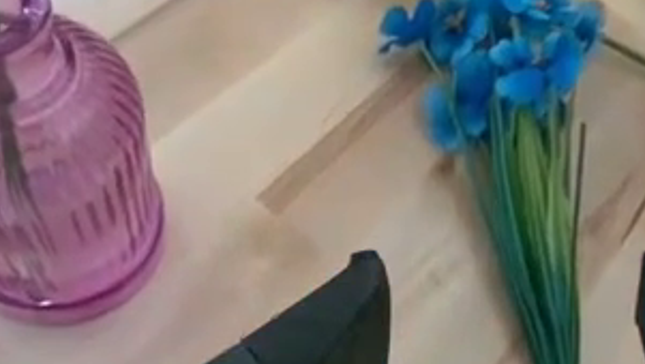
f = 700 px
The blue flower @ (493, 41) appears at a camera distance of 30 centimeters.
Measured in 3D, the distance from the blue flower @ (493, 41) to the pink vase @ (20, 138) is 20 centimeters.
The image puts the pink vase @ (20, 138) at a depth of 18 centimeters.
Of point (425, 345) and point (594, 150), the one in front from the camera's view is point (425, 345).
